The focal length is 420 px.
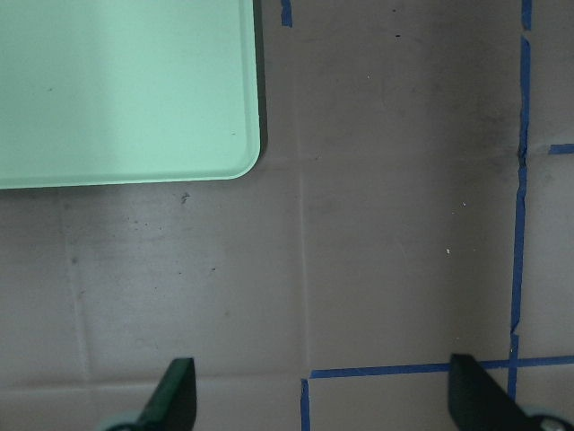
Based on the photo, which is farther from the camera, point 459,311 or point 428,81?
point 459,311

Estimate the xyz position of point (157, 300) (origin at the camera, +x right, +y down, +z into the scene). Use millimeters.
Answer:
(-142, 91, 453)

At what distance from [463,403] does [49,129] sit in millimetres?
435

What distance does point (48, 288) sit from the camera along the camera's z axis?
1.470 ft

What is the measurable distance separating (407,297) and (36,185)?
1.341ft

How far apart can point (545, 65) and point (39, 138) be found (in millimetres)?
514

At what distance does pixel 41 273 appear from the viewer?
0.445 meters

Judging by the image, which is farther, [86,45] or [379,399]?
[379,399]

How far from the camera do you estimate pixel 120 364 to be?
1.526 feet

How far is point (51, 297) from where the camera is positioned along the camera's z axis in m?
0.450

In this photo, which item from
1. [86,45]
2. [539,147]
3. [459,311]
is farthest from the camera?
[459,311]

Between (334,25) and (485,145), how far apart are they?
0.643 feet

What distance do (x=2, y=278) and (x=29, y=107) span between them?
0.608 feet

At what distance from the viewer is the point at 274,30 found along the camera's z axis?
0.406 m

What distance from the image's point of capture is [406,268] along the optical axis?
0.452 metres

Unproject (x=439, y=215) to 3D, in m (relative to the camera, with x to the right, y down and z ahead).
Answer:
(0.160, -0.001, 0.442)

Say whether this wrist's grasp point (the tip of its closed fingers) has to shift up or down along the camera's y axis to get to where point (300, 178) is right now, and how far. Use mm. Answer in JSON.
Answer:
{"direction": "up", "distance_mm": 98}

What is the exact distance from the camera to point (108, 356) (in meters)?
0.463

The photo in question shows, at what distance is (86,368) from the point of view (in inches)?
18.32

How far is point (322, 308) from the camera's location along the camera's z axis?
458mm

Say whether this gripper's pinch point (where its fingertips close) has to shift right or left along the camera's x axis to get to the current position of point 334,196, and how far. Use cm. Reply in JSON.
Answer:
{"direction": "right", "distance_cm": 3.7}

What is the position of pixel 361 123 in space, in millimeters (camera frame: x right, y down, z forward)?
(75, -95, 423)

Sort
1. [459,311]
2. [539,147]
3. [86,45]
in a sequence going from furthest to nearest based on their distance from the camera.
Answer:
[459,311] → [539,147] → [86,45]

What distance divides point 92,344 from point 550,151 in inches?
20.95

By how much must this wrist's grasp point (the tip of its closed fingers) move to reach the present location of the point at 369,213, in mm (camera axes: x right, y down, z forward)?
(73, -62, 280)

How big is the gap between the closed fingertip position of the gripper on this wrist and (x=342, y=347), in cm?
32.3
